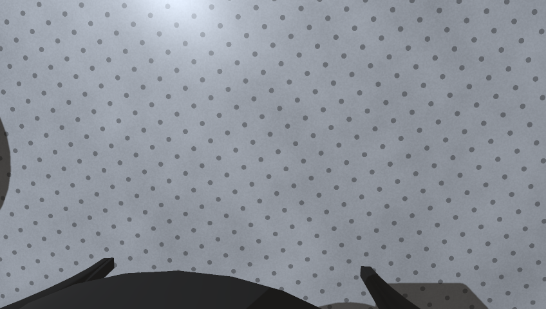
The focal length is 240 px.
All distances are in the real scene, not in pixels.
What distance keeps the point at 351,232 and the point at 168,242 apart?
8.5 cm

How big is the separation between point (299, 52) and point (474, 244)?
115 millimetres

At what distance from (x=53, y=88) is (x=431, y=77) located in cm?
16.6

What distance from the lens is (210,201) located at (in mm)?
112

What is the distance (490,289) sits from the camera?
111 millimetres

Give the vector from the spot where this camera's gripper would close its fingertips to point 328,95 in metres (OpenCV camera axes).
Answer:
(0.036, -0.066, 0.017)

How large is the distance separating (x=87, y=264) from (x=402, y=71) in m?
0.169

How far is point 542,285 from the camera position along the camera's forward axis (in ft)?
0.361

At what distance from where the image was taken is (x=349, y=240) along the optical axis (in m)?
0.111

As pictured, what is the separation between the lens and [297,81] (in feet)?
0.347

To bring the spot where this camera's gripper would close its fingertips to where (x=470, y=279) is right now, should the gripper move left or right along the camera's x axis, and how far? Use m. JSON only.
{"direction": "right", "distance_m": 0.102}

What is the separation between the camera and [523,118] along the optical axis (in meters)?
0.104

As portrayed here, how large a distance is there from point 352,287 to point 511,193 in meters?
0.081

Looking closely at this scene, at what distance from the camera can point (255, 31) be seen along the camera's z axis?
0.343 ft

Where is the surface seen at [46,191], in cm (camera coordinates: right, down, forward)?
(-10.6, 1.7, 11.5)

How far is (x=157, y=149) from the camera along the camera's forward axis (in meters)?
0.111

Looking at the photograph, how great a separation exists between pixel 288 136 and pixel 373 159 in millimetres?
39

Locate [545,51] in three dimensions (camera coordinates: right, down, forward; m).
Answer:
(0.112, -0.043, 0.101)

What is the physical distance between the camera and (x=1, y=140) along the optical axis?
0.371ft

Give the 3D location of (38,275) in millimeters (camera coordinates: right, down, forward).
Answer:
(-113, 59, 119)

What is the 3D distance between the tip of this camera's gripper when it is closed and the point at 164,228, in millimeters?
46
